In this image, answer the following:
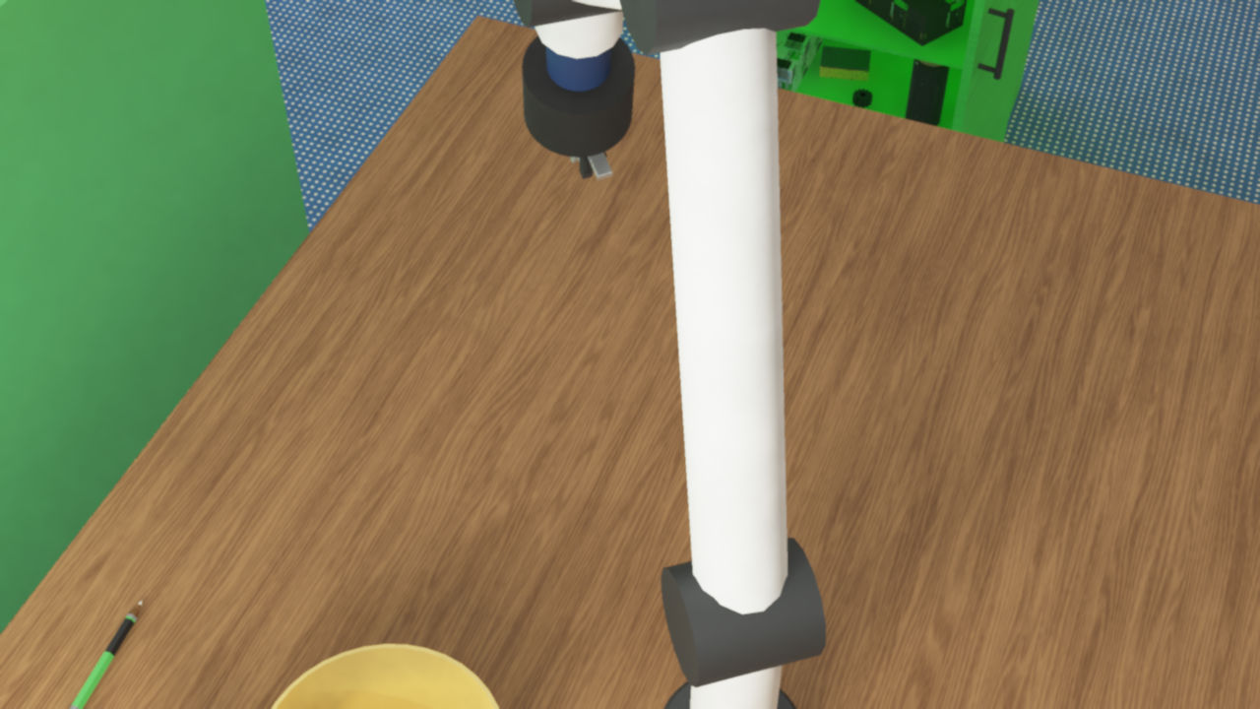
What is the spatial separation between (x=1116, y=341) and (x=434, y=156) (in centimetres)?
69.0

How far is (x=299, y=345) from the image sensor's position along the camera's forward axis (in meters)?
1.505

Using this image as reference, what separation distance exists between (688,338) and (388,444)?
1.781 ft

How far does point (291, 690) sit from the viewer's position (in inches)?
45.43

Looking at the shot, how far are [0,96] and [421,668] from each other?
2.453ft

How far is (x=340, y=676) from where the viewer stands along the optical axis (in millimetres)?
1185

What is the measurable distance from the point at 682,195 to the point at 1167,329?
78.0 cm

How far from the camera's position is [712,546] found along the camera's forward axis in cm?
102.6

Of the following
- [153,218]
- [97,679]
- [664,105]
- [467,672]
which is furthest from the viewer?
[153,218]

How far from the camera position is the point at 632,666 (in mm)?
1276

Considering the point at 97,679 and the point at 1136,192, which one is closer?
the point at 97,679

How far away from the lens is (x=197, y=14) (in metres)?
1.845

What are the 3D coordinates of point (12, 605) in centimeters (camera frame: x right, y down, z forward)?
(-67.7, 27.4, 182.0)

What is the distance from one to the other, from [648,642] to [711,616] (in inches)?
10.01

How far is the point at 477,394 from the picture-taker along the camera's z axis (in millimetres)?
1465

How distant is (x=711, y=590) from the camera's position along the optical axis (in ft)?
3.439

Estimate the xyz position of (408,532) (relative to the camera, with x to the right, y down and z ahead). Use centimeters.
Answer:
(-18.2, 14.6, 136.2)

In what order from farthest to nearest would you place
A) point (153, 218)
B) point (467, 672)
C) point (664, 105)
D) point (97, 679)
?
point (153, 218), point (97, 679), point (467, 672), point (664, 105)

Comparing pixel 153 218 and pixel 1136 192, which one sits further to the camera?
pixel 153 218

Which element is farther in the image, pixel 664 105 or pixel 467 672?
pixel 467 672

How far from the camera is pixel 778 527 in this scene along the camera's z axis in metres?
1.024

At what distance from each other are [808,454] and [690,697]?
0.927 ft

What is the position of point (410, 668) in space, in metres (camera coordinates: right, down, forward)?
(-0.157, 0.225, 1.193)
